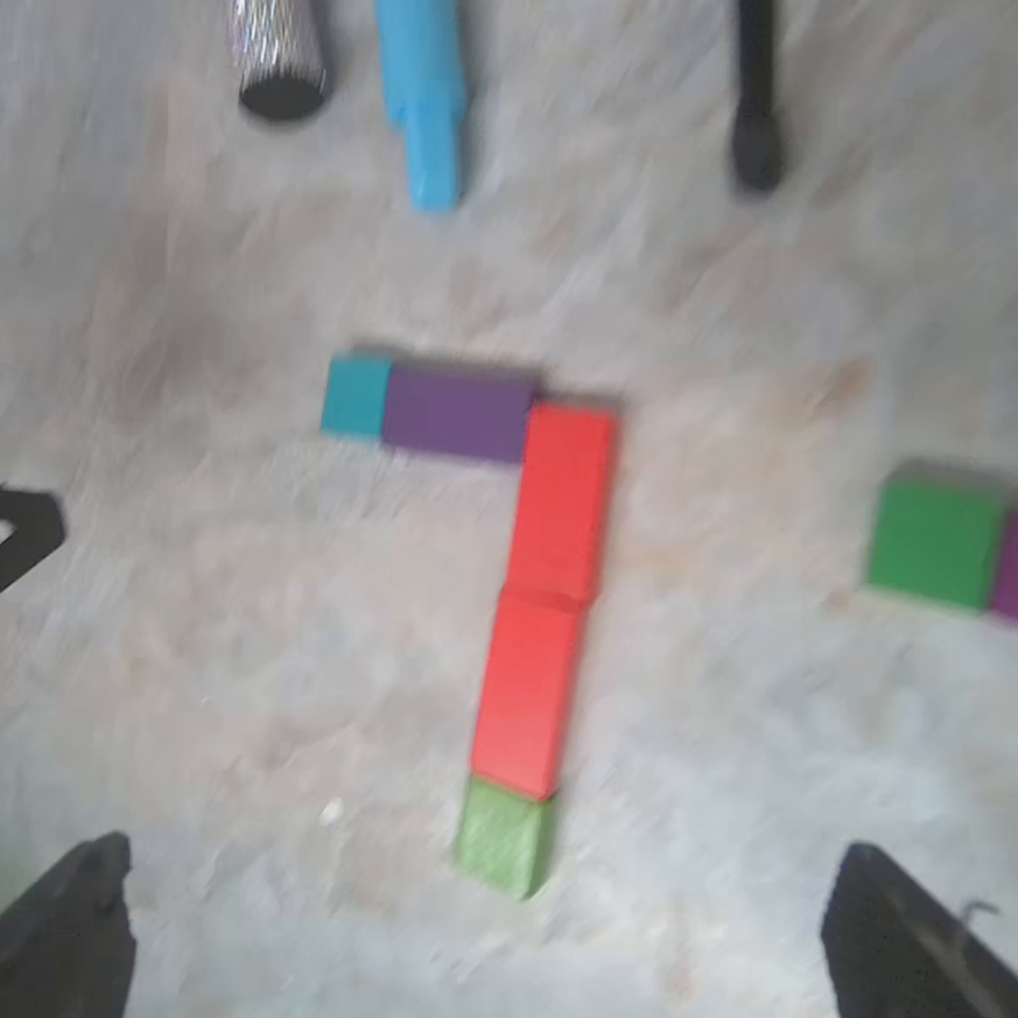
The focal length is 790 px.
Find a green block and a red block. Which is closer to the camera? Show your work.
Green block: pixel (935, 549), depth: about 21.5 cm
Red block: pixel (539, 627), depth: about 26.4 cm
Comparison: 21.5 < 26.4
Closer to the camera: green block
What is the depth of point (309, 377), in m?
0.342
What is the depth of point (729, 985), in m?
0.239
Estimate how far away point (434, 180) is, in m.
0.302
